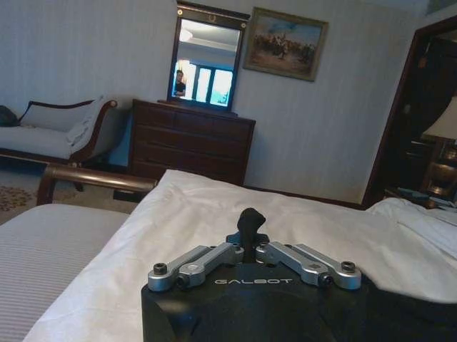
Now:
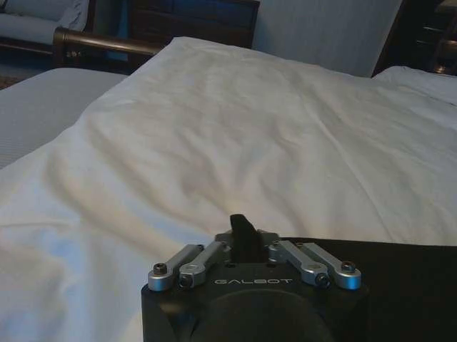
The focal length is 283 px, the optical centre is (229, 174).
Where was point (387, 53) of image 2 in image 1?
[381, 163]
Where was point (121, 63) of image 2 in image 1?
[121, 169]
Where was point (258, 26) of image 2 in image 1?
[255, 138]
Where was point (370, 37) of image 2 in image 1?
[363, 148]
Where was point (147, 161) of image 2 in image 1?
out of view
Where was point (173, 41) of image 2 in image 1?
[163, 180]
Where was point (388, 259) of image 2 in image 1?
out of view
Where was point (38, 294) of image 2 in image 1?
out of view
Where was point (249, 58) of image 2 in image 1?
[240, 206]
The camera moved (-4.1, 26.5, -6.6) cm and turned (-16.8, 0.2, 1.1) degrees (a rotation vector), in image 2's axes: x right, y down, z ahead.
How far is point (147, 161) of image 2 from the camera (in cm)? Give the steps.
Same point in image 1: out of view, so can't triangulate
Depth by eye ≈ 30.6 cm
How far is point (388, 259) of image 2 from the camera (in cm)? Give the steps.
Same point in image 1: out of view, so can't triangulate
Depth by eye ≈ 23.5 cm
